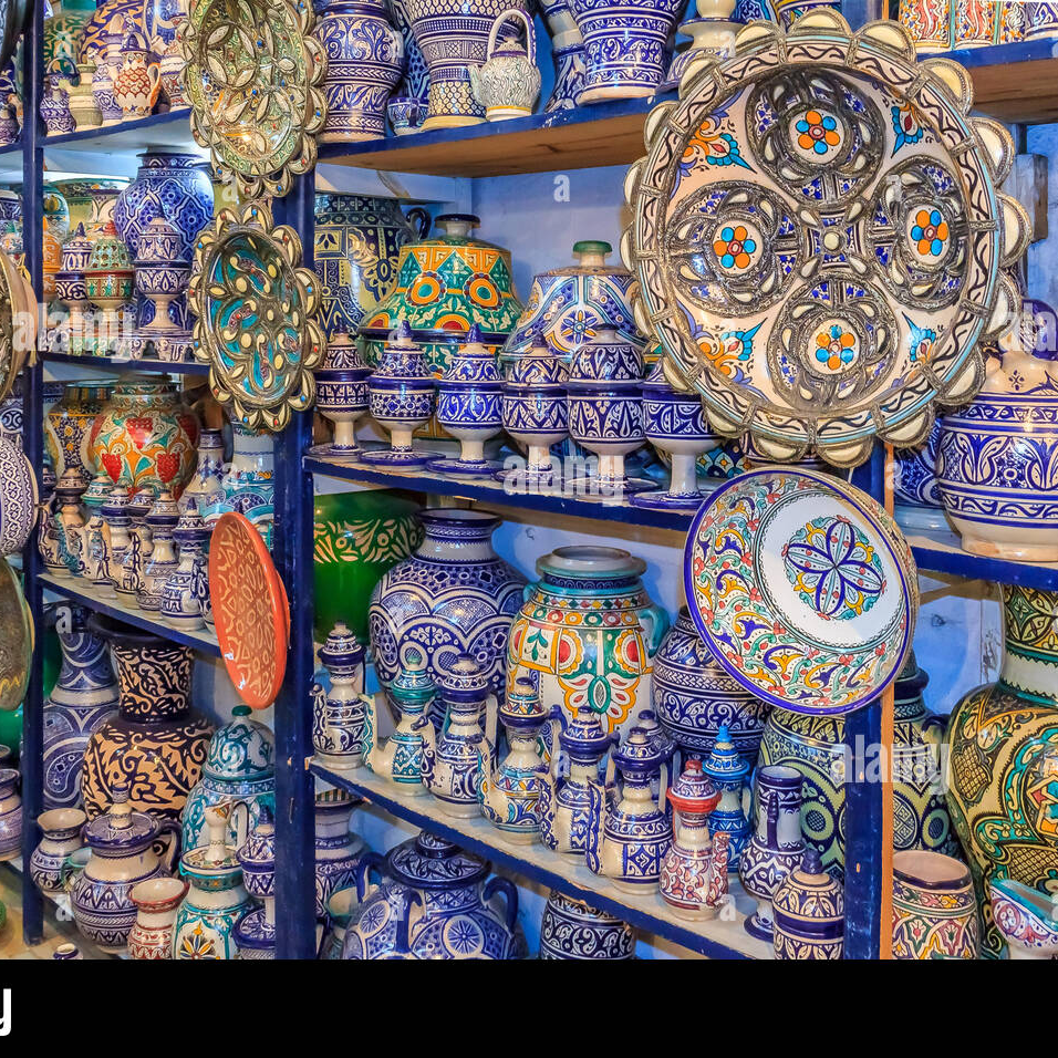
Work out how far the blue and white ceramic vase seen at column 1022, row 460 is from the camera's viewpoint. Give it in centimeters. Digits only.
187.6
